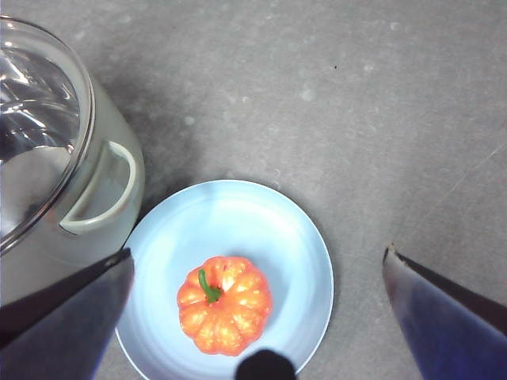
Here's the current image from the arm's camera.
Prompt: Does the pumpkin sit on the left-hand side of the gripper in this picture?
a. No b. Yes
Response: b

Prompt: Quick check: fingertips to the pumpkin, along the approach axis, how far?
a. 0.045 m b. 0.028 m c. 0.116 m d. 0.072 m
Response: c

